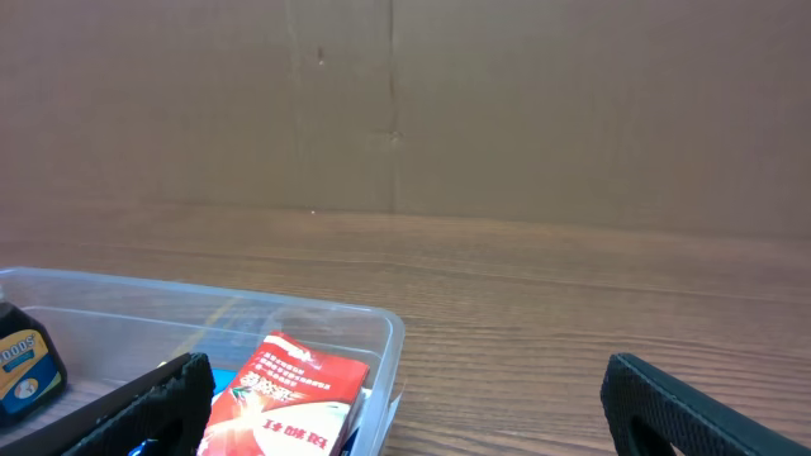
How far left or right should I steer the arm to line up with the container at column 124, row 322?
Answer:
0.213 m left
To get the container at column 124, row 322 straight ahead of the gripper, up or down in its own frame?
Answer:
down
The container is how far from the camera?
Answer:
0.311 m
